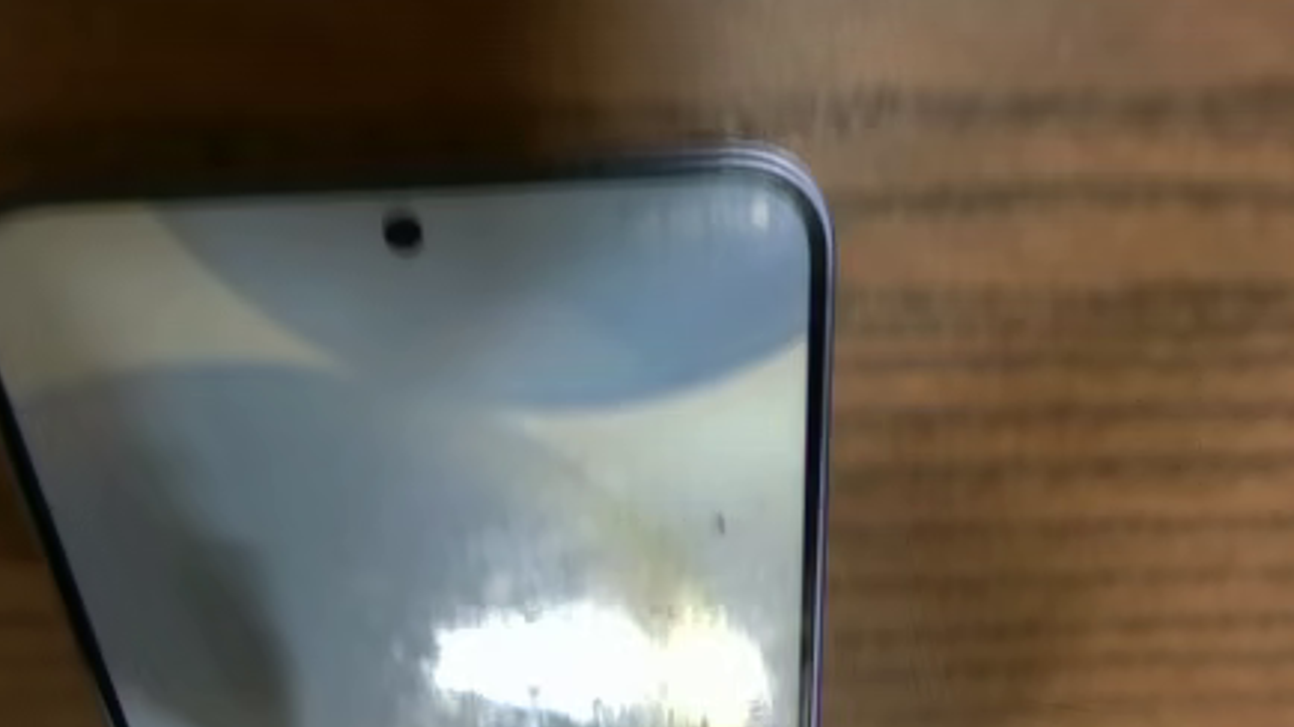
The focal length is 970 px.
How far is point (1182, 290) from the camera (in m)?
0.11
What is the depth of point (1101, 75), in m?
0.10
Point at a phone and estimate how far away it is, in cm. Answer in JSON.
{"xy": [412, 412], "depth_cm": 9.5}
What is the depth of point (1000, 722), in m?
0.13
